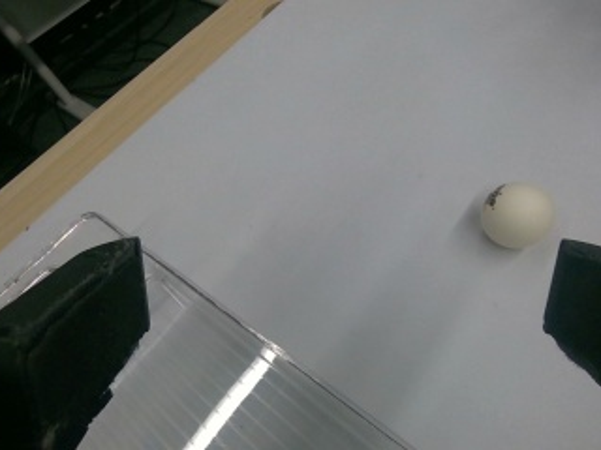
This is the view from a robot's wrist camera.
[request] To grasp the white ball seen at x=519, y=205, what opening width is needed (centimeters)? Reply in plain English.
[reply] roughly 4.0 centimeters
